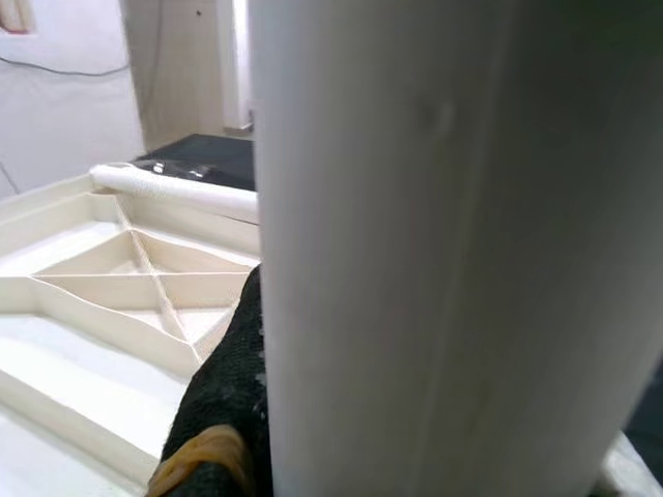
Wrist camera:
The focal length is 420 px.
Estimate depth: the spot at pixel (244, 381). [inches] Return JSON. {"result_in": 2.6}
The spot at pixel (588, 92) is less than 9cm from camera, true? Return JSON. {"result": true}
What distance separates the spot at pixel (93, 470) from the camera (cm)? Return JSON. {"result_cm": 19.1}
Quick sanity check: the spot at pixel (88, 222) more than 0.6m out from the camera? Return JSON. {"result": false}
